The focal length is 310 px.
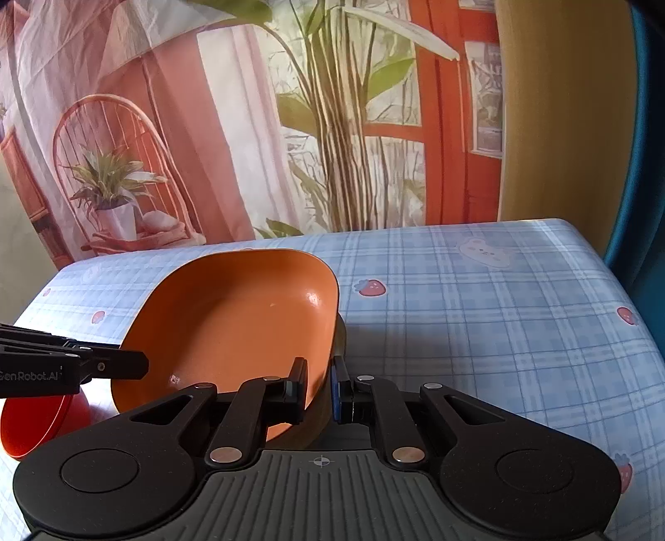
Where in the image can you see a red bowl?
(38, 420)

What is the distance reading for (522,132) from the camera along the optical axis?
11.75 inches

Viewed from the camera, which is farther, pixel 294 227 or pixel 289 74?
pixel 294 227

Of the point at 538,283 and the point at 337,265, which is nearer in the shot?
the point at 538,283

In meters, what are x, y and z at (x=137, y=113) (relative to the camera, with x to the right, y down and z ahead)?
(-0.309, -0.301, 0.399)

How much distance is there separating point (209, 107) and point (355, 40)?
23.1cm

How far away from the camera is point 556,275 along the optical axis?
25.5 centimetres

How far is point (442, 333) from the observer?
23.9 cm

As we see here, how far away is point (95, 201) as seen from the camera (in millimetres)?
552

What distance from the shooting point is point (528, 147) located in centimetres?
31.0

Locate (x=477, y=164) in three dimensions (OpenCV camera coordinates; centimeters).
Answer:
(20.5, -16.3, 34.0)

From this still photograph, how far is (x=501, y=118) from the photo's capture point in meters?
0.293

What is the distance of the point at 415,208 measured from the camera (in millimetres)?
412

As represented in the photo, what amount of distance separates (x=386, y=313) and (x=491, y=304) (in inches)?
3.86

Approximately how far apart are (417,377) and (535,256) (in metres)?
0.210

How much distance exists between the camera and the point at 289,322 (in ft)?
0.628

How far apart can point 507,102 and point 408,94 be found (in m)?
0.128

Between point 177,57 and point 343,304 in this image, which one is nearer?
point 343,304
